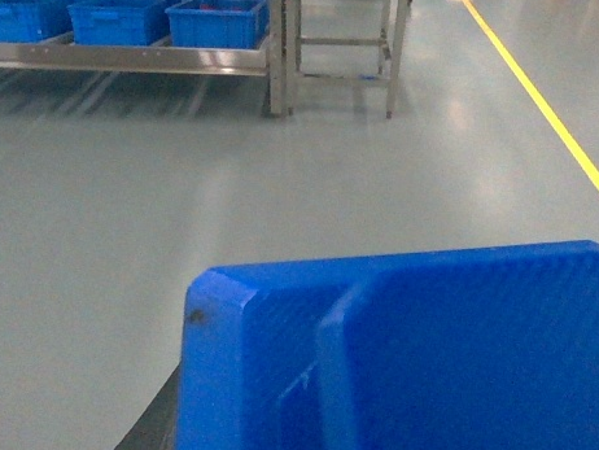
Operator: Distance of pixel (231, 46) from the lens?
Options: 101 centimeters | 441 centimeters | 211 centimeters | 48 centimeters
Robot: 211 centimeters
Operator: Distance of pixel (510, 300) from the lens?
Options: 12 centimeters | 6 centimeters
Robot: 6 centimeters
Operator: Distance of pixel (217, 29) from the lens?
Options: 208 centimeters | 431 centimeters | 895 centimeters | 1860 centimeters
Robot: 208 centimeters
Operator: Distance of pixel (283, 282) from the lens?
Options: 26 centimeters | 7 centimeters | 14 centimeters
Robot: 7 centimeters
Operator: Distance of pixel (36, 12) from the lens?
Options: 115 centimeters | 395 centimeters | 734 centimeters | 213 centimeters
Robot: 213 centimeters
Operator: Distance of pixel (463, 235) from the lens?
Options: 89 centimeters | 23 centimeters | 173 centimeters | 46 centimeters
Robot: 173 centimeters
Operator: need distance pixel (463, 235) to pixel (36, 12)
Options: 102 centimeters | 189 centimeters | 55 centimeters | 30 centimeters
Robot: 189 centimeters
